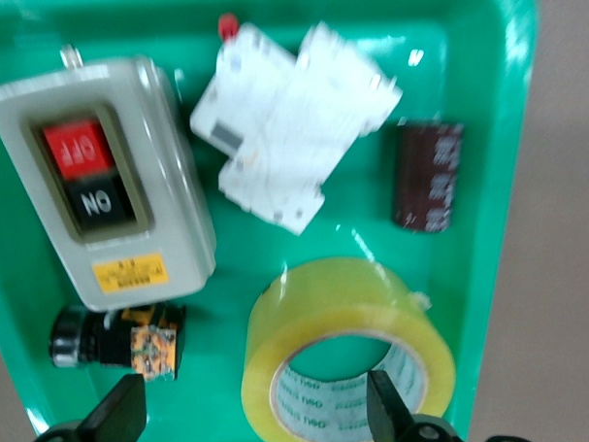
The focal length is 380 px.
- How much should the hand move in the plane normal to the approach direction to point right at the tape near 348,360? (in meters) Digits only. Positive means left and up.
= [-0.054, -0.025]
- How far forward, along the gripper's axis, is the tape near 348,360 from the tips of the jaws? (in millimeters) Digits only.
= 79
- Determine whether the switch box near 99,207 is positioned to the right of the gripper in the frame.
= nope
